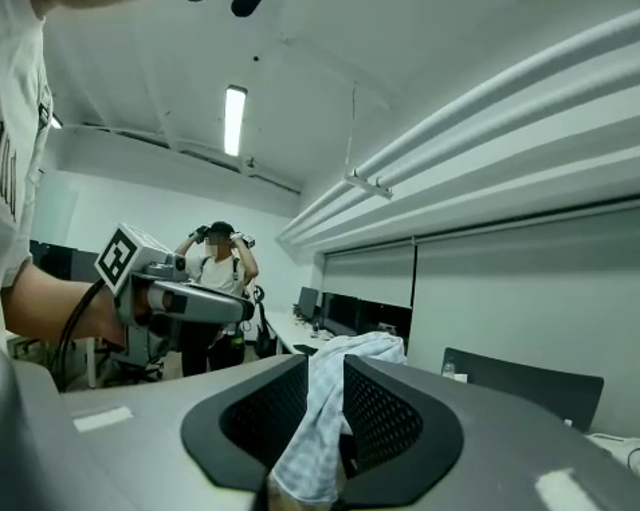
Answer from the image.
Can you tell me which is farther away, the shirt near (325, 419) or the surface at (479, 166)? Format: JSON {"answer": "surface at (479, 166)"}
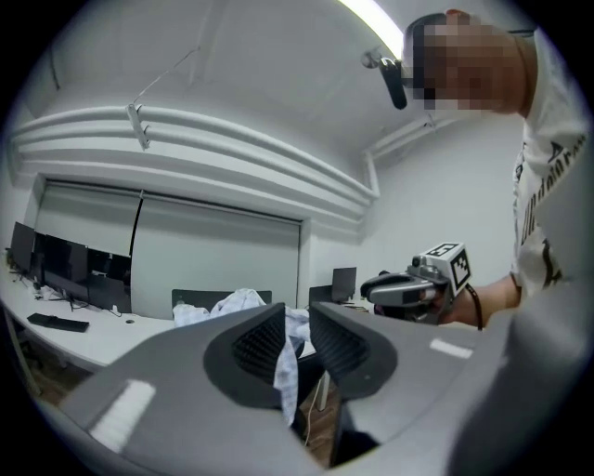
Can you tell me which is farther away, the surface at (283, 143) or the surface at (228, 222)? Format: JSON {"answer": "surface at (228, 222)"}
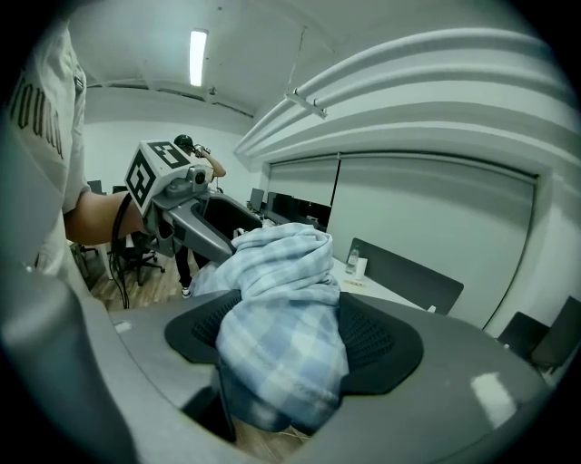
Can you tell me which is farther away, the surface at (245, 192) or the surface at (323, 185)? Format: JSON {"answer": "surface at (245, 192)"}
